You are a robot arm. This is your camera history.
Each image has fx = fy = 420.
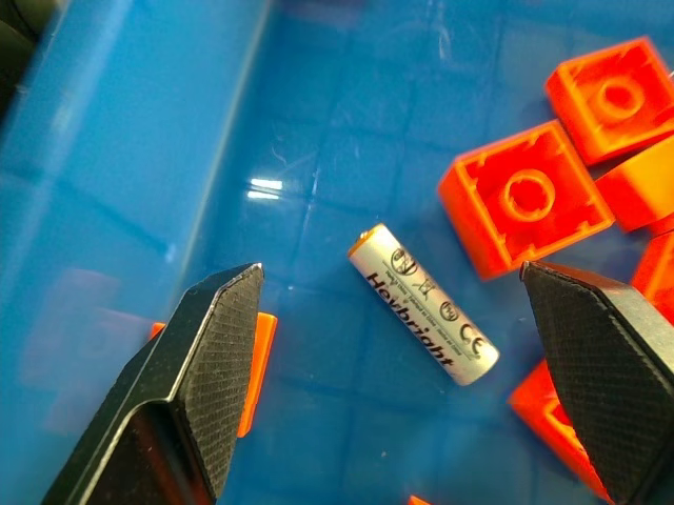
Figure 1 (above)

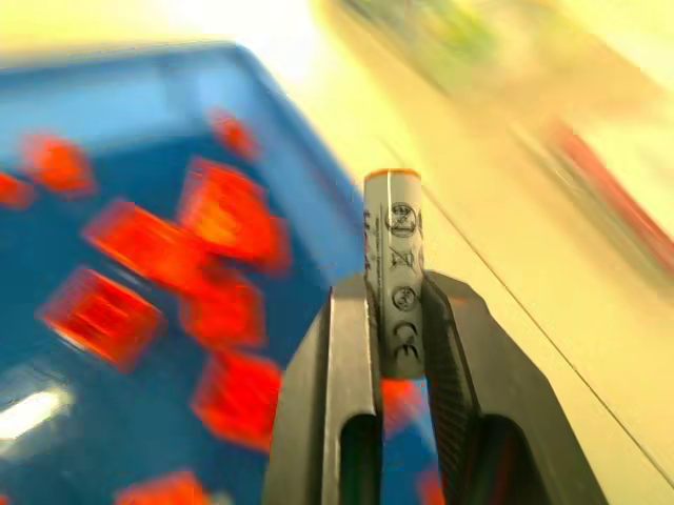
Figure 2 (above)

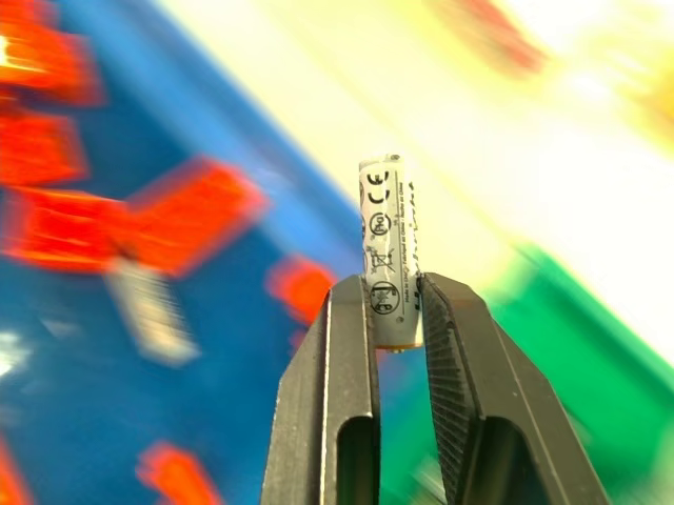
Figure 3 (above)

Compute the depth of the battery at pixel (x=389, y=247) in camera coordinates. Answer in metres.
approx. 0.100 m
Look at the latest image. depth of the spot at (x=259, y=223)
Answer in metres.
approx. 0.209 m
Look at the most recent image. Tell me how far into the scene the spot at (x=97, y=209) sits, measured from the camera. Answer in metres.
approx. 0.189 m
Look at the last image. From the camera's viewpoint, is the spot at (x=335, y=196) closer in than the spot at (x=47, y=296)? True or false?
false
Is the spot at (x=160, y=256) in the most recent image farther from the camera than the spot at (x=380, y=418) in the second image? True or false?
true
